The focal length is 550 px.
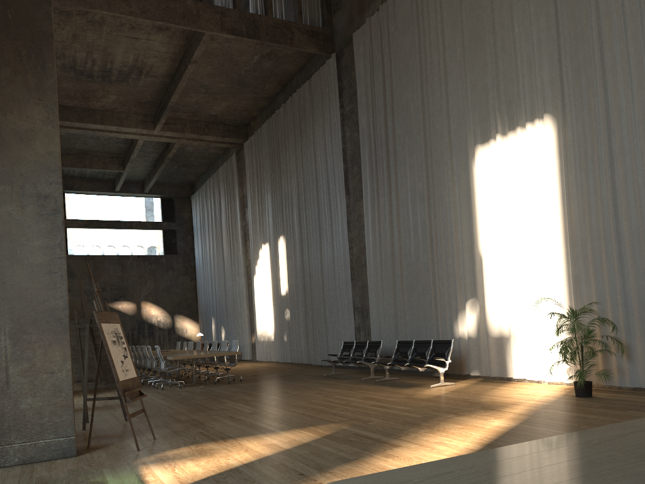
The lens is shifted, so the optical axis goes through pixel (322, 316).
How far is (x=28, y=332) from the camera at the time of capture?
224 inches

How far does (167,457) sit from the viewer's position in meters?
5.53

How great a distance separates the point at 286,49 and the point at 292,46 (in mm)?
1370

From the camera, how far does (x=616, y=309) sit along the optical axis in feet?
26.5

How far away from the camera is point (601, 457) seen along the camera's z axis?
3.26m

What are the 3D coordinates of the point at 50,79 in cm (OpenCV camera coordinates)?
(-291, -253, 590)

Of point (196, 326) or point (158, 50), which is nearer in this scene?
point (158, 50)

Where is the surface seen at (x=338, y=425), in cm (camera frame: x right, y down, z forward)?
(20, 132, 677)

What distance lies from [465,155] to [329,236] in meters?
5.77

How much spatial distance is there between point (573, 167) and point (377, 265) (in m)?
5.85

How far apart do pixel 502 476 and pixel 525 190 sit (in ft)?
24.8

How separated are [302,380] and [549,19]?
8534 mm

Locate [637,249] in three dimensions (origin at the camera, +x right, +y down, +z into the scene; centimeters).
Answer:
(441, -95, 776)

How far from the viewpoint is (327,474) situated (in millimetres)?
4515

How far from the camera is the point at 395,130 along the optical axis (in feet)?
42.0

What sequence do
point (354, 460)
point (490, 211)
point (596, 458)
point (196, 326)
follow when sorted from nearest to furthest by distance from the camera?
point (596, 458) → point (354, 460) → point (490, 211) → point (196, 326)

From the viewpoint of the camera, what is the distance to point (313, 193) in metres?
16.7

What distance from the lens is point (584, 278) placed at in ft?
28.0

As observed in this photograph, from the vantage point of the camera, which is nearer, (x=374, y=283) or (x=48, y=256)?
(x=48, y=256)

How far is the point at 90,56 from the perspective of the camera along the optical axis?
624 inches

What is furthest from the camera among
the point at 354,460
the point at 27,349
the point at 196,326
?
the point at 196,326

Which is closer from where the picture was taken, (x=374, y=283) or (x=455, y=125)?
(x=455, y=125)

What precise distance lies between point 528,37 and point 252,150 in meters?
13.5
